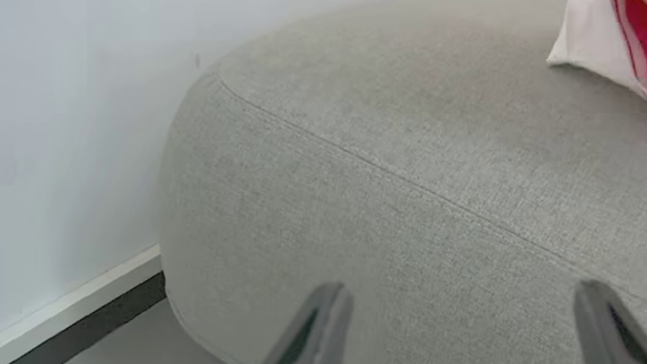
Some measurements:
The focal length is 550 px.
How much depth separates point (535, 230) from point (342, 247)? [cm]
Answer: 5.0
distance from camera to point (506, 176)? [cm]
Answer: 31.4
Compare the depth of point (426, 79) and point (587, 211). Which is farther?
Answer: point (426, 79)
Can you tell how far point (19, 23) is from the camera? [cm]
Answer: 44.9
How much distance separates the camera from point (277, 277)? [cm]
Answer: 38.0
